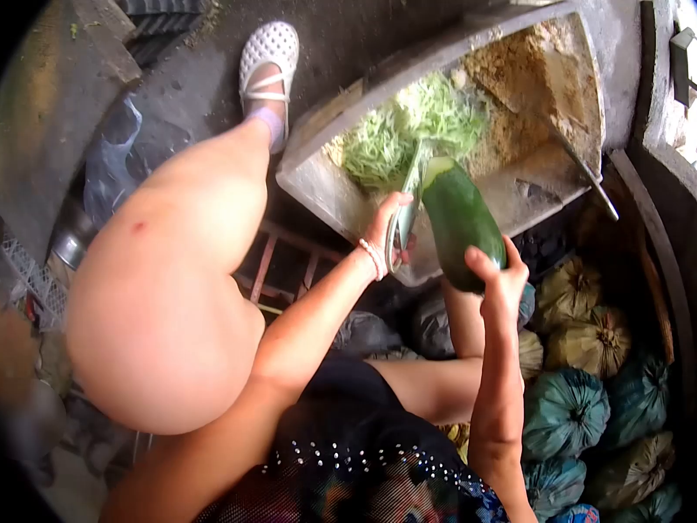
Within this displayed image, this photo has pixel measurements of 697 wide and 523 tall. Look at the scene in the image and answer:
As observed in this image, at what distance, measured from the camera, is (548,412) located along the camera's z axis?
49.3cm

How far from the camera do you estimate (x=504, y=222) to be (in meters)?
0.45

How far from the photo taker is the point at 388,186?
45.2cm

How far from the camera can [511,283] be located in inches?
11.31

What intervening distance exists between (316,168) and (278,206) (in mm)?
204

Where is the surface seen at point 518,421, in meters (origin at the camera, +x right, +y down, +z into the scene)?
(0.229, 0.226, 0.265)

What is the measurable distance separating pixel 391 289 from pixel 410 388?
53.2 cm

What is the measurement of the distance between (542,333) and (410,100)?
892mm

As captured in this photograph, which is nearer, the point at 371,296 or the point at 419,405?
the point at 419,405

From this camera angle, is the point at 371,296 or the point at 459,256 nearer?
the point at 459,256

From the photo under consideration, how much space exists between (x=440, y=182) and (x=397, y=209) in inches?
3.71

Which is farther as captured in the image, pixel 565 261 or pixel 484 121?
pixel 565 261

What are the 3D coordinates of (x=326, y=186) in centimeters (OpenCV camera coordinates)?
(-3.5, -11.6, 40.5)

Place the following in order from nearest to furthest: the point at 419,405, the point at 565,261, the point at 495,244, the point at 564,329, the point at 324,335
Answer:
the point at 324,335 → the point at 495,244 → the point at 419,405 → the point at 564,329 → the point at 565,261

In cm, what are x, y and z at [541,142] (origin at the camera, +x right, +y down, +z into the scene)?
(43.2, -27.1, 44.5)

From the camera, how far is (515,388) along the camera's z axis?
0.915ft

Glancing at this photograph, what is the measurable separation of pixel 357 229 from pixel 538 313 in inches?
33.09

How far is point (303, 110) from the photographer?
1.332 ft

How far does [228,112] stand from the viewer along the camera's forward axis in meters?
0.39

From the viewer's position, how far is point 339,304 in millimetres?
307

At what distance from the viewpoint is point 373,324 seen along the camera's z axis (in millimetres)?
933

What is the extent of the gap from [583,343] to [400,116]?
2.850 ft

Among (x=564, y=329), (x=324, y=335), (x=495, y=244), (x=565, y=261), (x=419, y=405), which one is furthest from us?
(x=565, y=261)
